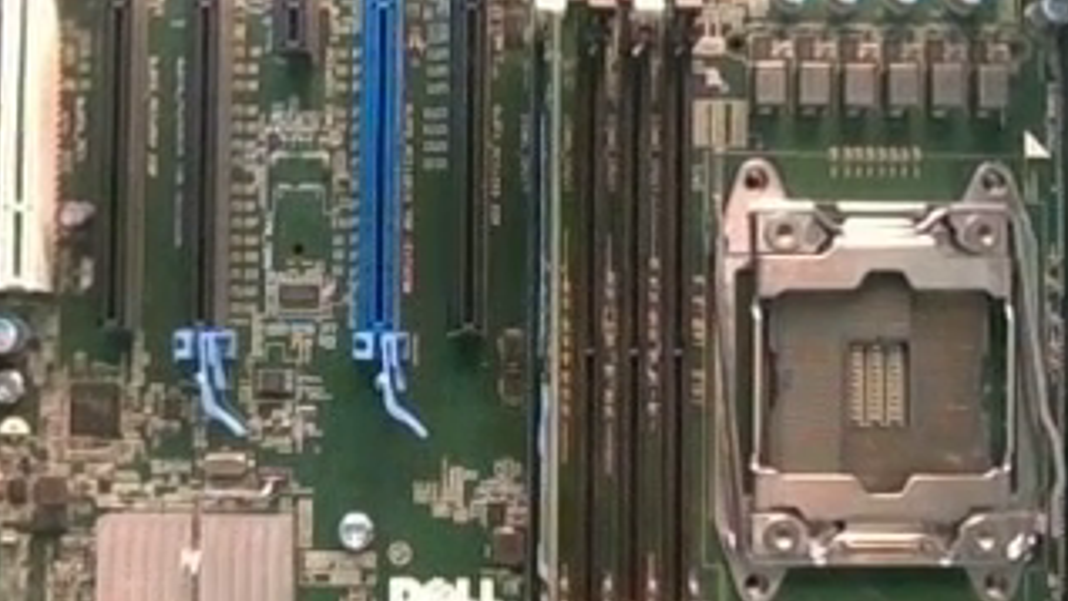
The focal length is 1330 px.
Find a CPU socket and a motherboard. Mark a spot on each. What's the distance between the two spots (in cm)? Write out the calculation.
CPU socket: pixel (864, 401), depth ~ 30.8 cm
Motherboard: pixel (596, 250), depth ~ 30.9 cm
Difference in the image plane ~ 7.2 cm
Depth difference = 30.9 - 30.8 = 0.1 cm
Straight-line distance = sqrt(difference in the image plane**2 + depth difference**2) = sqrt(7.2**2 + 0.1**2) = 7.2 cm
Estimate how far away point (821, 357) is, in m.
0.308
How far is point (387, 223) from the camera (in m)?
0.307
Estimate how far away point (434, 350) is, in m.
0.311
